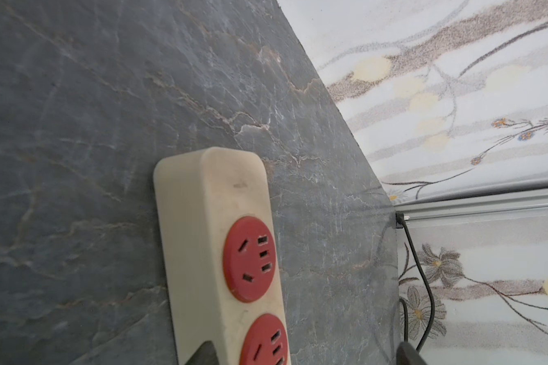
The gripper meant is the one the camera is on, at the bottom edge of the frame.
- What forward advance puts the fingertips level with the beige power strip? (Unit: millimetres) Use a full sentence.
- Only counting the approach direction, the beige power strip is forward of the fingertip plane by 39 millimetres.
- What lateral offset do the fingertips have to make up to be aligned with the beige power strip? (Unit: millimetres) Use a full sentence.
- Lining my fingers up with the beige power strip takes a sideways move of 40 millimetres left.
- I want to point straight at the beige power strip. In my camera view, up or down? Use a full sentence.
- To point straight at the beige power strip, the robot's hand shifts in its camera picture up.
